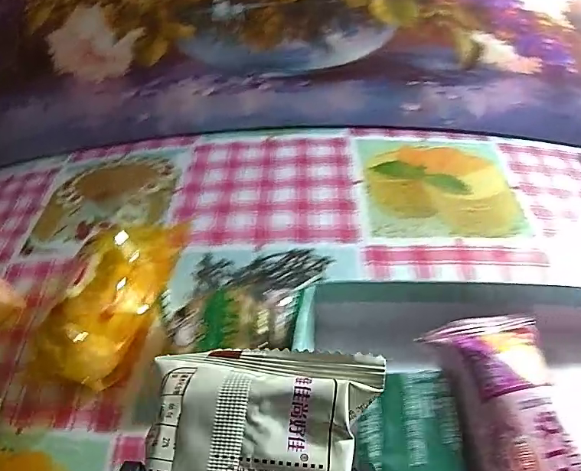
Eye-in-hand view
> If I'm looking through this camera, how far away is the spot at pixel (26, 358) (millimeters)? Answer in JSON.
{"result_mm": 236}
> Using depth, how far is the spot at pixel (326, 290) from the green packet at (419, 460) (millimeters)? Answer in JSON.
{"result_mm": 92}
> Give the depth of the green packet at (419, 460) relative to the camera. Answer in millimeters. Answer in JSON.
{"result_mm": 157}
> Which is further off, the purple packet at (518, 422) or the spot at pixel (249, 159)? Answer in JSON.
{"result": "spot at pixel (249, 159)"}
